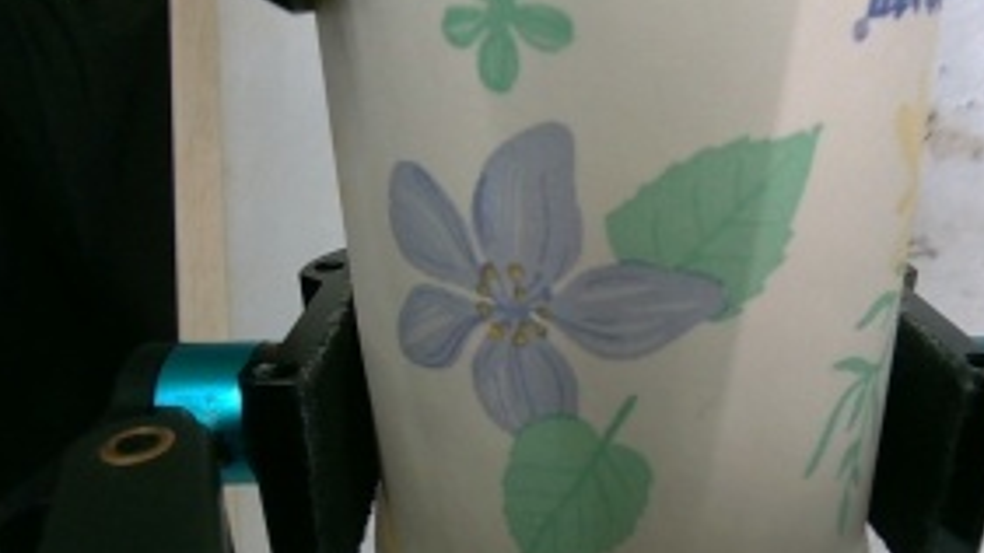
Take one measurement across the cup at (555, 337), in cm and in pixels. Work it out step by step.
Physical span ≈ 5.3 cm
Opposite edges: (362, 337), (891, 337)
Span in the image = 891 - 362 = 529 px
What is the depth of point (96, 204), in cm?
29.0
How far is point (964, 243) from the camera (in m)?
0.182
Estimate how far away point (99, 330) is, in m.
0.293
